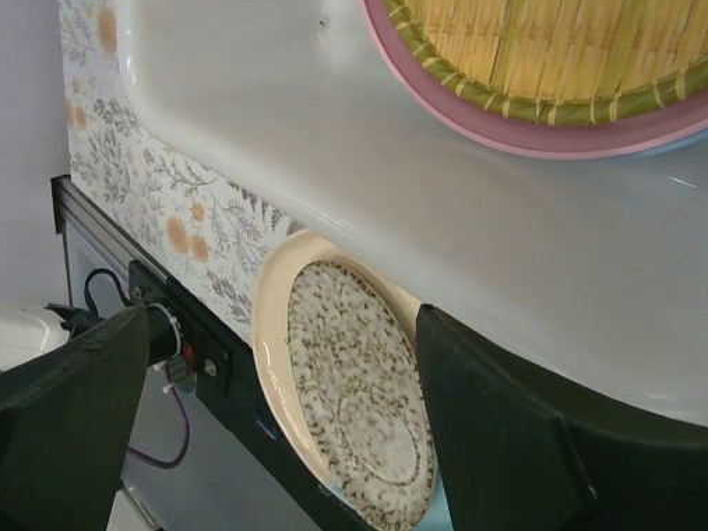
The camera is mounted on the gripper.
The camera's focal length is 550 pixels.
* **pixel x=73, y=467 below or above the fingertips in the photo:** Below
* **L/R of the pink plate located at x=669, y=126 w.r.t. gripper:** Right
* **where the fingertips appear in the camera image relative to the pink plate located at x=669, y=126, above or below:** Below
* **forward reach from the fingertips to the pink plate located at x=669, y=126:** 8.2 centimeters
